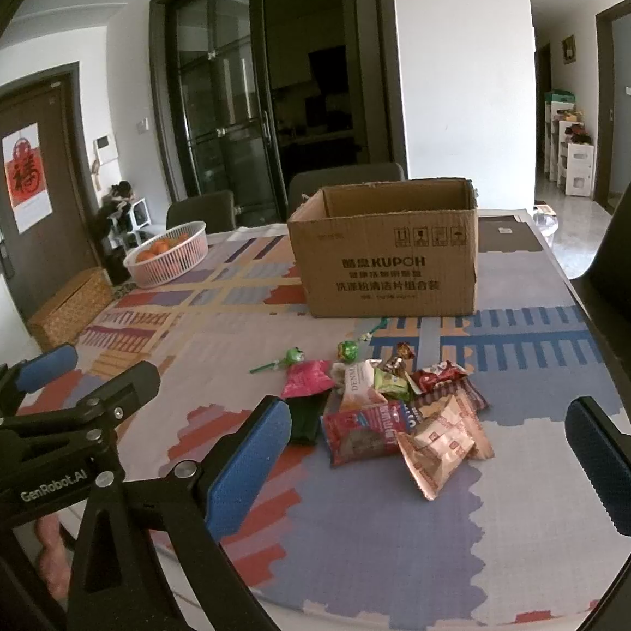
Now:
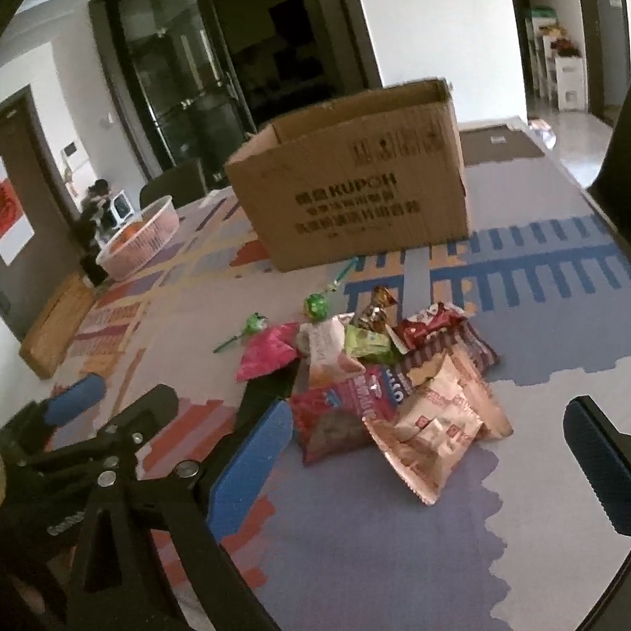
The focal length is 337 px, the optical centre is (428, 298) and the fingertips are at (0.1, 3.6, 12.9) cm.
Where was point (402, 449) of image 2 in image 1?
[416, 455]
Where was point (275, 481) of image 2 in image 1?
[302, 478]
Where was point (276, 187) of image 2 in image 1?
[328, 250]
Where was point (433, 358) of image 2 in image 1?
[439, 399]
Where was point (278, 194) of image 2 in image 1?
[329, 256]
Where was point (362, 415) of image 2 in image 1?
[385, 432]
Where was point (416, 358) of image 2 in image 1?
[427, 398]
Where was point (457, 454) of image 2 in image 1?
[455, 462]
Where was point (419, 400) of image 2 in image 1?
[432, 422]
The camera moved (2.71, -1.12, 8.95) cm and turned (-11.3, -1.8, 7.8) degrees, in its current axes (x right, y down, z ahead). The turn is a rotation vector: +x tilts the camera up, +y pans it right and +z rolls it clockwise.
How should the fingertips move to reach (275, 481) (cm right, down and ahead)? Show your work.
Match in image 1: (302, 478)
Lens distortion: noticeable, but triangulation still works here
With the camera's turn undone = (302, 478) rotated by (11.3, 1.8, -7.8) degrees = (343, 412)
Parallax in y = 412 - 481 = -69 px
Pixels from centre = 412 - 298 = 114 px
Depth = (focal length × move down - pixels from centre × move ahead) / parallax = (337 × (-1.12) - 114 × 8.95) / (-69) = (-377.44 - 1020.3) / (-69) = -1397.74 / (-69) = 20.3 cm
Right of the camera ≈ -11.3 cm
Down from the camera ≈ 13.5 cm
Offset = (right, down, depth) - fingertips = (-11.3, 13.5, 20.3) - (0.1, 3.6, 12.9) = (-11.4, 9.9, 7.4) cm
Between the fingers? no
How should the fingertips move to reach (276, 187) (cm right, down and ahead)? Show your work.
Match in image 1: (328, 250)
Lens distortion: too large to triangulate
Depth ≈ 29.5 cm
Right of the camera ≈ -14.9 cm
Down from the camera ≈ -10.9 cm
Offset = (right, down, depth) - fingertips = (-14.9, -10.9, 29.5) - (0.1, 3.6, 12.9) = (-15.0, -14.5, 16.6) cm
Between the fingers? no
